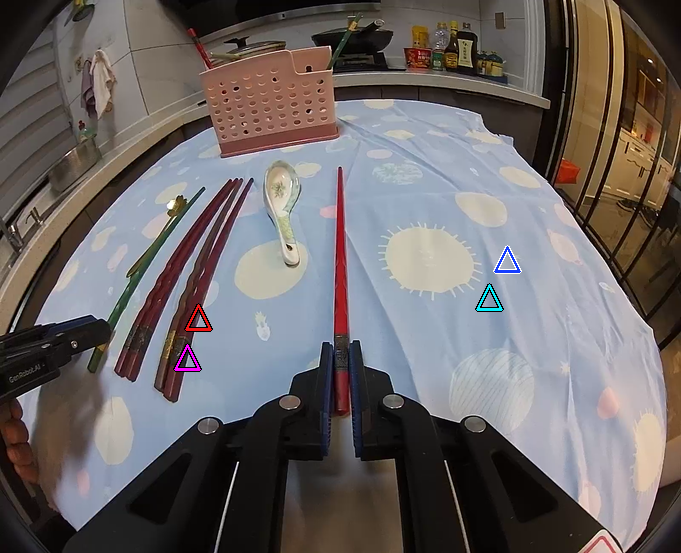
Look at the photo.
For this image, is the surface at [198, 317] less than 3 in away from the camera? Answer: no
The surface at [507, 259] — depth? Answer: 6.4 in
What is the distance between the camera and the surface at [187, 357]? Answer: 5.3 in
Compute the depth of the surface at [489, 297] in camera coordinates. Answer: 5.6 in
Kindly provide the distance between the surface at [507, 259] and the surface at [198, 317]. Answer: 8.5 in
